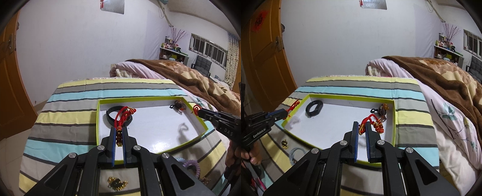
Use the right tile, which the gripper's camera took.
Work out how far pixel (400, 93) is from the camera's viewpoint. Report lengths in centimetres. 28.8cm
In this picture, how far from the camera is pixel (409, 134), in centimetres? 17.1cm
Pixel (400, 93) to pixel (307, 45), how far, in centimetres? 128.7cm
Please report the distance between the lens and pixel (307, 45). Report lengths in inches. 36.4in
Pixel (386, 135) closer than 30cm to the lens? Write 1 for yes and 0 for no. 1
